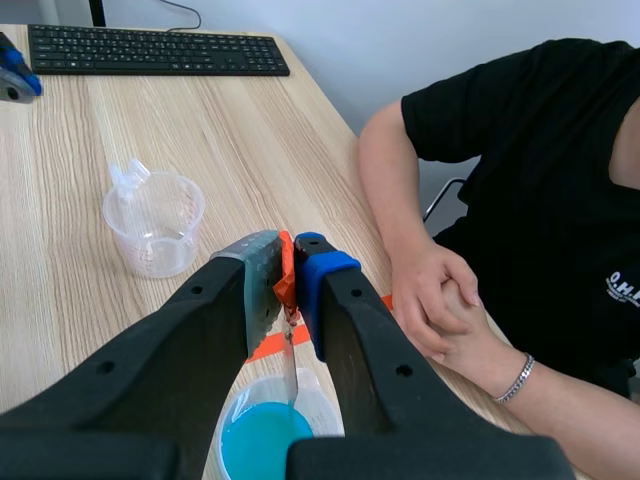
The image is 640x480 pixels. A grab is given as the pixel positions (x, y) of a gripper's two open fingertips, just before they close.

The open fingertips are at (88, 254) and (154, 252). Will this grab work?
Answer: No

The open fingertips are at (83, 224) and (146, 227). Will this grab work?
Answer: Yes

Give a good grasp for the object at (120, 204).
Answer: [[178, 237], [207, 250]]

